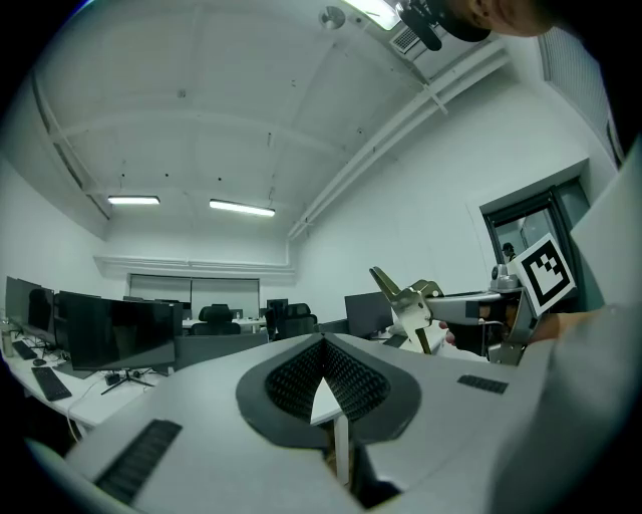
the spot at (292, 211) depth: 3.64 m
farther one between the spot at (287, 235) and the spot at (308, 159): the spot at (287, 235)
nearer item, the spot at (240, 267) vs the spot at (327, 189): the spot at (327, 189)
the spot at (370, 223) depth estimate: 2.11 m
